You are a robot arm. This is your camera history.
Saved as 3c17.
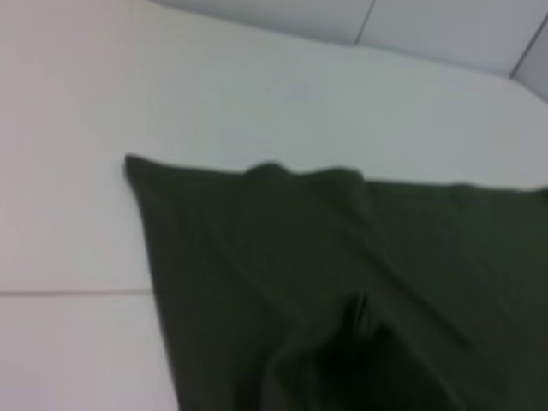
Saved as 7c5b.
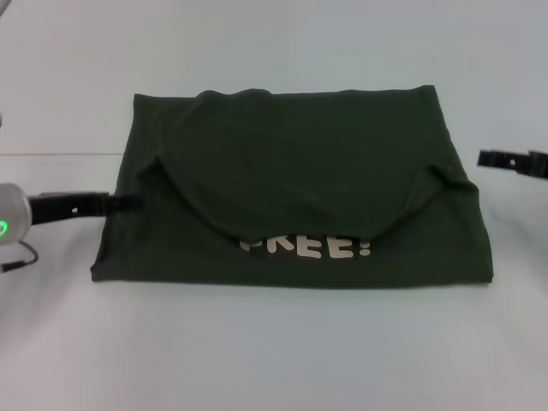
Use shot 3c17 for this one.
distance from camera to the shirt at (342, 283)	0.388 metres
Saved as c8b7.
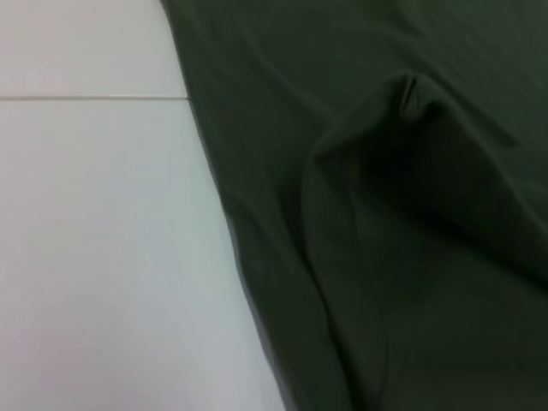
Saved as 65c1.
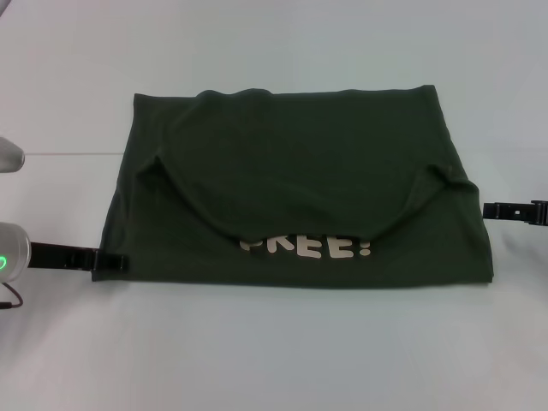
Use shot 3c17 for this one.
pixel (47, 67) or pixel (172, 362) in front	Pixel (172, 362)
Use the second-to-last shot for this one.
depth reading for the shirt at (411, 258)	0.276 metres
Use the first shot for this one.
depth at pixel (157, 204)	0.395 metres
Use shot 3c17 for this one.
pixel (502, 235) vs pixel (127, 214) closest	Pixel (127, 214)
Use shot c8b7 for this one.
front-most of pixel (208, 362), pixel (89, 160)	Pixel (208, 362)
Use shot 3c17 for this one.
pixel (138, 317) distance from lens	0.307 metres
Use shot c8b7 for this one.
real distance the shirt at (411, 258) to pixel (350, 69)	0.159 metres
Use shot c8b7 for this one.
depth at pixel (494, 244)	0.289 metres
